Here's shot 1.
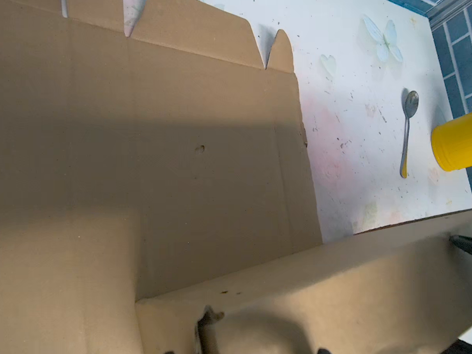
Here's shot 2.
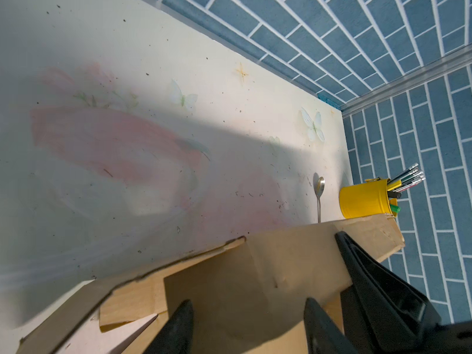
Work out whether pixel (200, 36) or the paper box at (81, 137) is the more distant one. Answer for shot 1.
pixel (200, 36)
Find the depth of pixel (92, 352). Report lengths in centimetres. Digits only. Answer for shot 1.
18.7
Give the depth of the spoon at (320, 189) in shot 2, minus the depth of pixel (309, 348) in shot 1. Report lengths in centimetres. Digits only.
39.1
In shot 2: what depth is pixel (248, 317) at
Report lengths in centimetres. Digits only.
8.9
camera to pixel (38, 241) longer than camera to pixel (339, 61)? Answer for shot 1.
no
